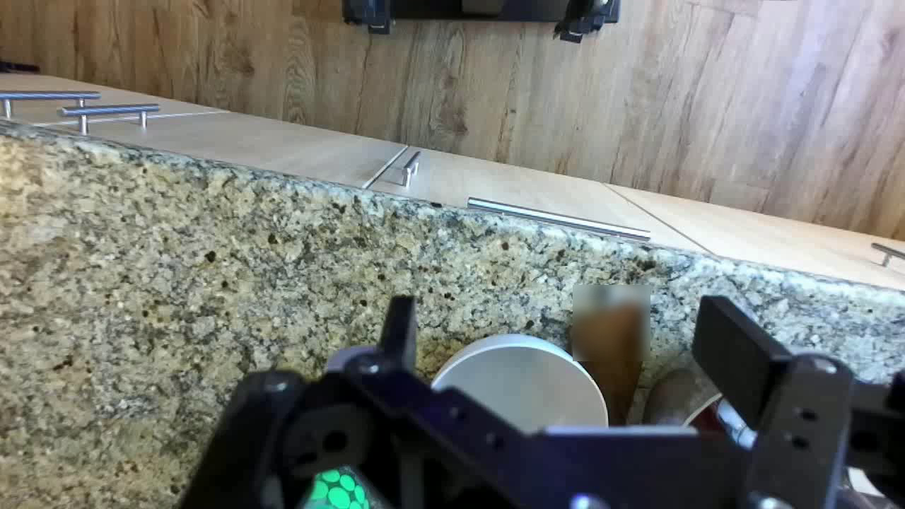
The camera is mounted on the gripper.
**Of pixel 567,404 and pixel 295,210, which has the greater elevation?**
pixel 567,404

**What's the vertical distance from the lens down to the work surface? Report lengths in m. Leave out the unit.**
0.463

